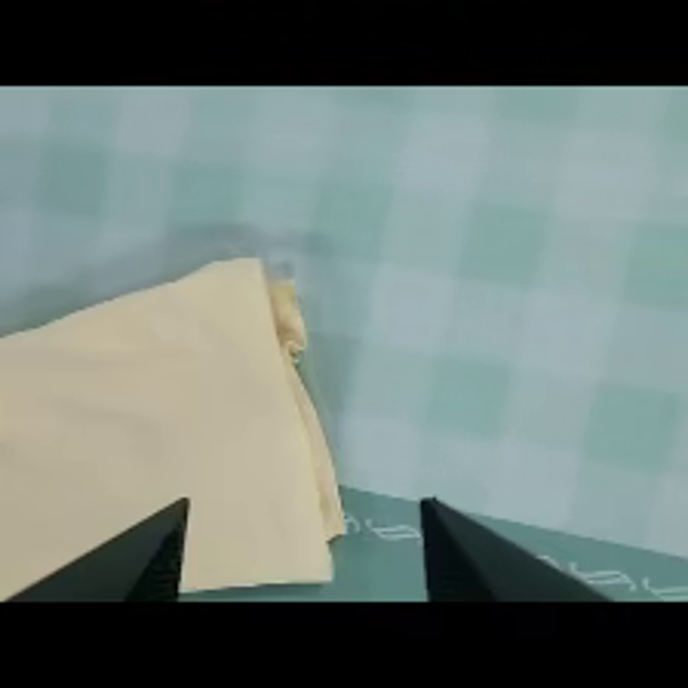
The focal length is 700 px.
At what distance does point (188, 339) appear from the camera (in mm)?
389

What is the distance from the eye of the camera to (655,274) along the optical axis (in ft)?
1.131

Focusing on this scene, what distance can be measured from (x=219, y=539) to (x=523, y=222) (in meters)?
0.235

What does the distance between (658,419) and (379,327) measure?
146 mm

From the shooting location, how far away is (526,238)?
1.163ft

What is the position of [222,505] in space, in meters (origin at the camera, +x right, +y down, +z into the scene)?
(-0.043, 0.069, 0.397)

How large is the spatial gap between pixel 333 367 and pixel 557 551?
0.152 meters

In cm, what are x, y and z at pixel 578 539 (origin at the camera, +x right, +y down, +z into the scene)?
(14.5, 8.1, 36.5)

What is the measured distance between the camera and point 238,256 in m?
0.384

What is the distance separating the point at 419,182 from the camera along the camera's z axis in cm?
36.1

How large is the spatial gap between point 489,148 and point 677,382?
148 mm

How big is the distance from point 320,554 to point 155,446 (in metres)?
0.111

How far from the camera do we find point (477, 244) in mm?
359

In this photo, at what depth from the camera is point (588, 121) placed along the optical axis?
343 mm

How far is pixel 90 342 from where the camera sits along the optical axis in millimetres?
399

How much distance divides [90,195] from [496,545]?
319 millimetres

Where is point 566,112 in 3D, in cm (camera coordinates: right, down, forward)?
(13.1, -13.2, 34.5)

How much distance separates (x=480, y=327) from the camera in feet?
1.192
